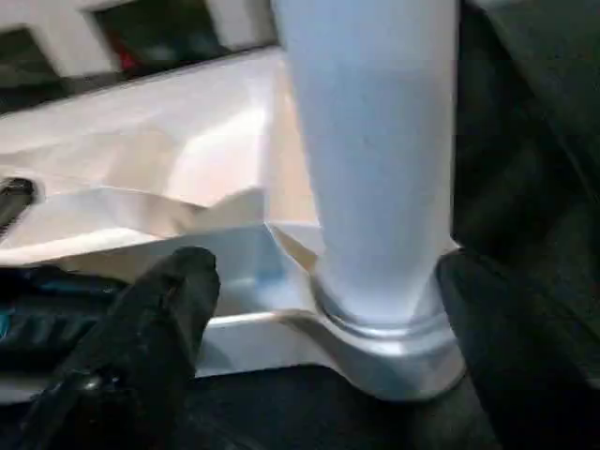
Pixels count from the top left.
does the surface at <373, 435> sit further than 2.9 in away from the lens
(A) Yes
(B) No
A
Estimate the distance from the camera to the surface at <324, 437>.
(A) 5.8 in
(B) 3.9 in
A
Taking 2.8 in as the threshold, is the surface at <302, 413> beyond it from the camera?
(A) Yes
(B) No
A
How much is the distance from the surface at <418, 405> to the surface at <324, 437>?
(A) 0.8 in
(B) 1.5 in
B
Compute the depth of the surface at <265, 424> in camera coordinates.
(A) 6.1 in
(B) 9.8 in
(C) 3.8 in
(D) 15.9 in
A
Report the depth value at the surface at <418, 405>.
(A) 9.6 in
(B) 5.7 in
B
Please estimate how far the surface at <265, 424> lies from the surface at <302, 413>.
0.6 in
